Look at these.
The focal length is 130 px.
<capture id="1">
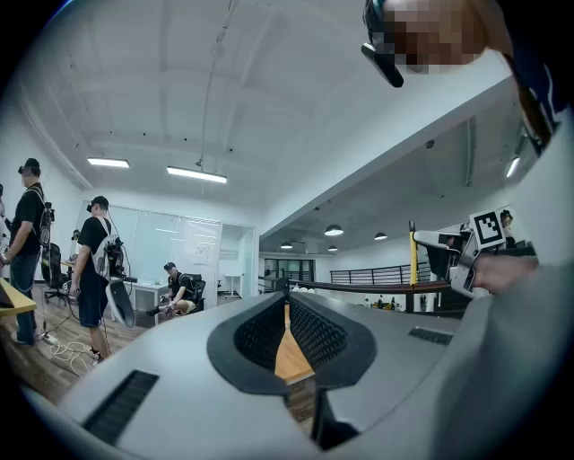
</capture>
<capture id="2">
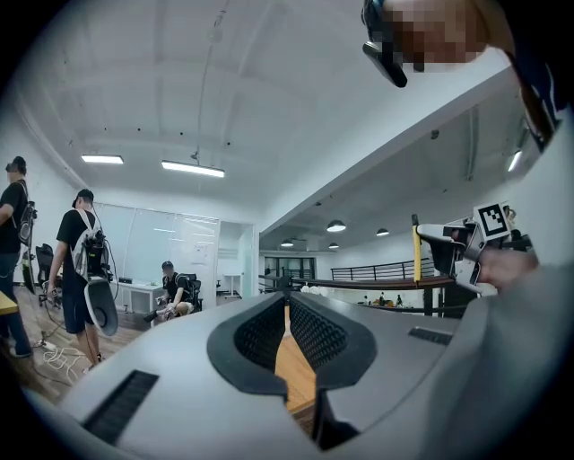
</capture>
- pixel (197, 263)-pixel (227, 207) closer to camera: pixel (197, 263)
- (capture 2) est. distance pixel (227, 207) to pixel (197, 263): 1.74 metres
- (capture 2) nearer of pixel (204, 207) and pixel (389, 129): pixel (389, 129)
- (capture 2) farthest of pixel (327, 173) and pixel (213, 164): pixel (213, 164)
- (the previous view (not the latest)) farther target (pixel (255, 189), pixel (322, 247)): pixel (322, 247)
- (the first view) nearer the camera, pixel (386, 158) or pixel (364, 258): pixel (386, 158)
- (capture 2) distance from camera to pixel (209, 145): 2.67 metres
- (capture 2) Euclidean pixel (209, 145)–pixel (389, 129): 3.47 metres
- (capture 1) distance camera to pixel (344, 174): 1.53 metres
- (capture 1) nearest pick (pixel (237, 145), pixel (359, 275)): pixel (237, 145)
